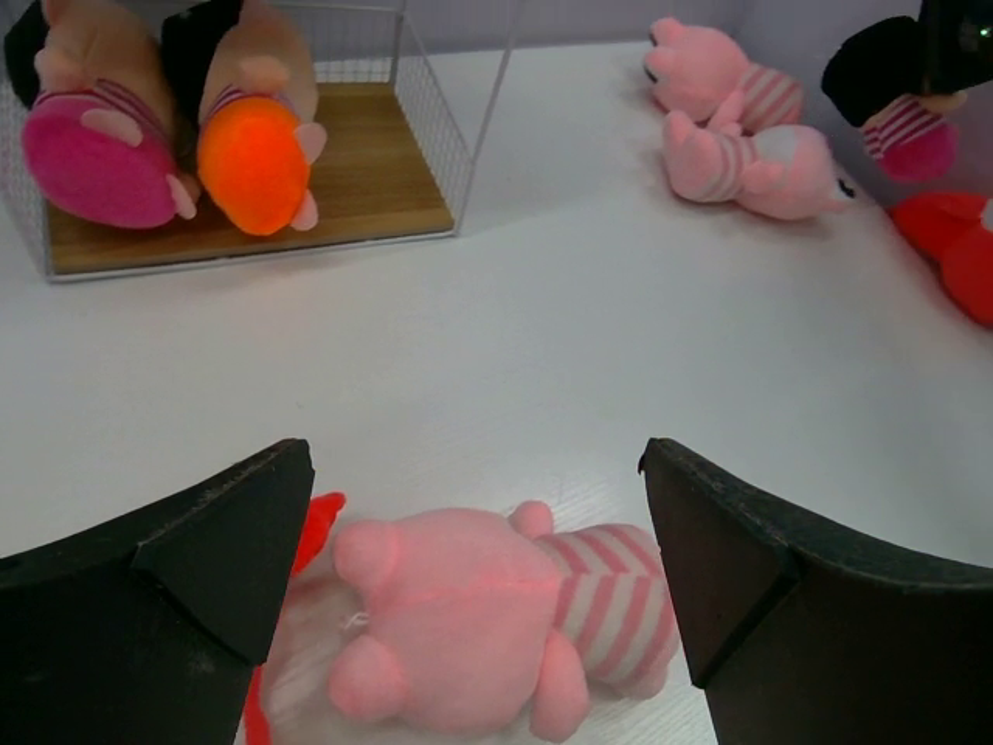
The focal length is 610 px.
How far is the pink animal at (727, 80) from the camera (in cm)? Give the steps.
Physical size ≈ 18.0 cm
Opposite edges: (643, 61), (802, 97)
Size in pixels = sqrt((802 - 643)^2 + (97 - 61)^2) = 163 px
Distance = focal length * physical size / size in pixels = 610 * 18.0 / 163 = 67.4 cm
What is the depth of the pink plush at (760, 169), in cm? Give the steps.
Physical size ≈ 16.7 cm
Opposite edges: (665, 158), (837, 178)
Size in pixels = sqrt((837 - 665)^2 + (178 - 158)^2) = 173 px
Distance = focal length * physical size / size in pixels = 610 * 16.7 / 173 = 58.9 cm
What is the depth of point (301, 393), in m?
0.409
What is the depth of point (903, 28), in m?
0.543
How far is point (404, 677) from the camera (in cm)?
27.5
